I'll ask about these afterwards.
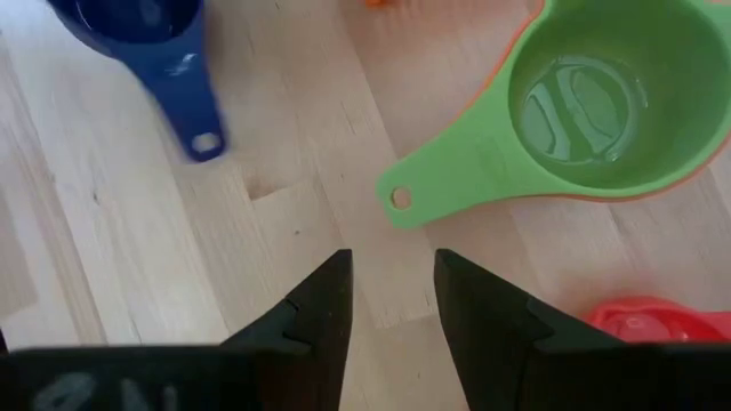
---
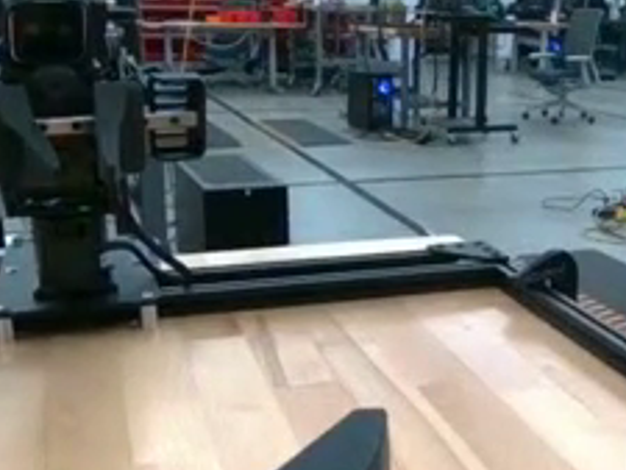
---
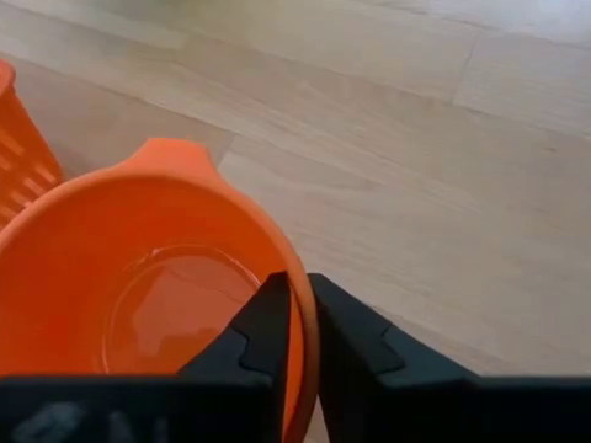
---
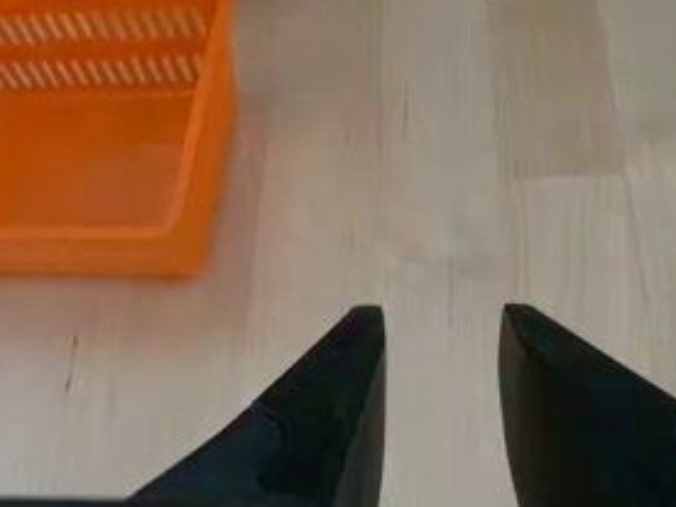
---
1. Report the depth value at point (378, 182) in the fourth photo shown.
31.2 cm
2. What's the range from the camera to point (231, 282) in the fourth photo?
30.4 cm
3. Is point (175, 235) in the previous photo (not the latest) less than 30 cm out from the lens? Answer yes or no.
yes
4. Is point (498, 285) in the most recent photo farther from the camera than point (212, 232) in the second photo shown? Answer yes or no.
no
